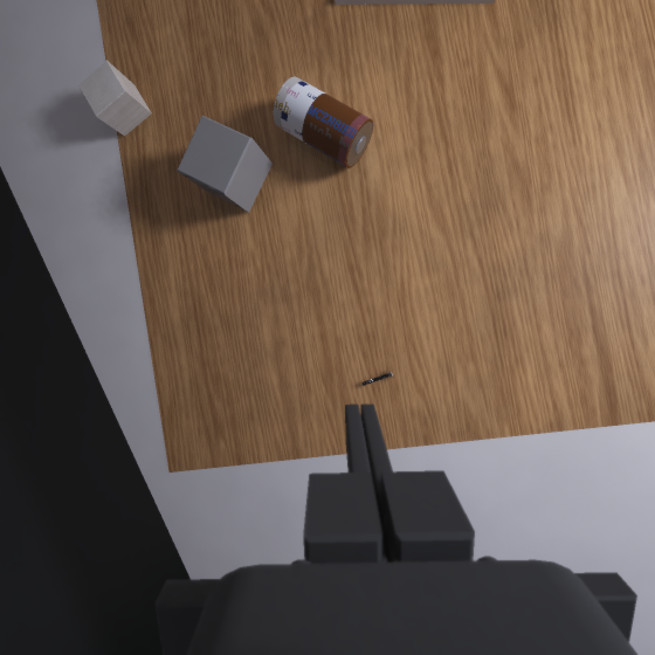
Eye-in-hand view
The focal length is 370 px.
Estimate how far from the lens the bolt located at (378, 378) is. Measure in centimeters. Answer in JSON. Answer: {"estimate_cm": 26.1}
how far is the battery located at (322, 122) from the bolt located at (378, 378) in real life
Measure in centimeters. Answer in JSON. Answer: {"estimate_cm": 17.4}
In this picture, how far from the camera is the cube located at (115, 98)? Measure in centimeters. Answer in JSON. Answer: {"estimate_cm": 27.2}
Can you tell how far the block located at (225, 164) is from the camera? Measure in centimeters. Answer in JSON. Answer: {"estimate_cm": 24.3}
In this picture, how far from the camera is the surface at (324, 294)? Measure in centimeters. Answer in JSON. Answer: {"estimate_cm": 27.1}
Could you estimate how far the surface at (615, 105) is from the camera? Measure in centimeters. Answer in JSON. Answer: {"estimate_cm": 23.4}
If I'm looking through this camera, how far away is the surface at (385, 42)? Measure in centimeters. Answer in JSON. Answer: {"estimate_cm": 26.2}
